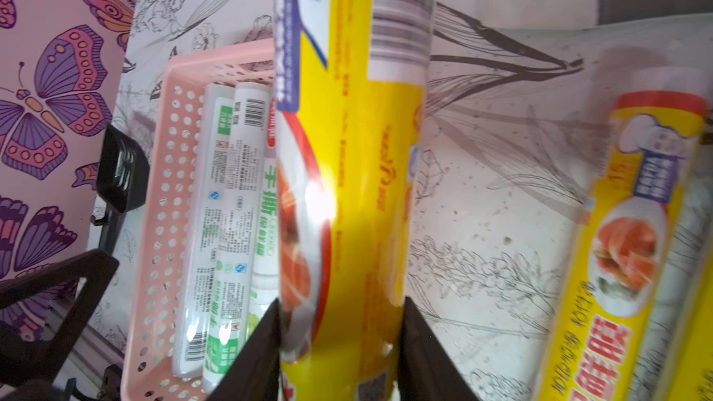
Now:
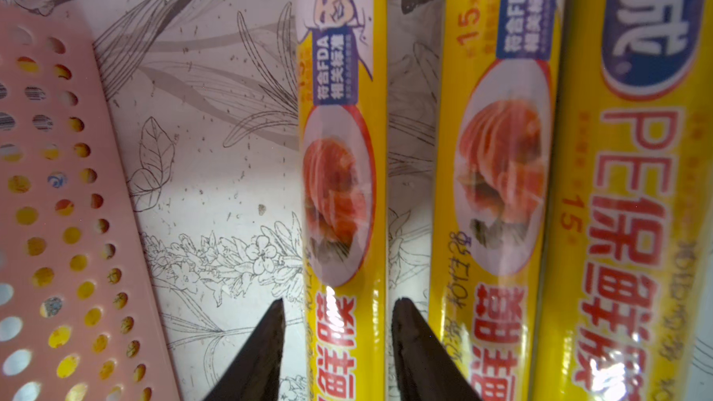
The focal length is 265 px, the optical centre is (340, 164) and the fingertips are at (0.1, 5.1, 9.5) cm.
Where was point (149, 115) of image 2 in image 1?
[428, 148]
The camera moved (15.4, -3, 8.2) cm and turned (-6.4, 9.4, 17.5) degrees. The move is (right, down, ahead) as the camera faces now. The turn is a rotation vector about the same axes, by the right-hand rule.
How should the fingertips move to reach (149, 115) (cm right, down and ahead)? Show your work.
In image 1: (428, 148)
Lens distortion: small
With the camera's turn undone = (428, 148) rotated by (6.4, -9.4, -17.5) degrees = (371, 101)
Disparity in x = 371 − 149 = 222 px
Pixels from centre = 371 − 340 = 31 px
Depth = (focal length × move right − pixels from centre × move ahead) ÷ disparity = (265 × 15.4 − 31 × 8.2) ÷ 222 = (4081 − 254.2) ÷ 222 = 3826.8 ÷ 222 = 17.2 cm
Right of the camera ≈ -12.4 cm
Down from the camera ≈ -3.0 cm
Offset = (right, down, depth) − fingertips = (-12.4, -3.0, 17.2) − (0.1, 5.1, 9.5) = (-12.5, -8.1, 7.7) cm
Between the fingers? no
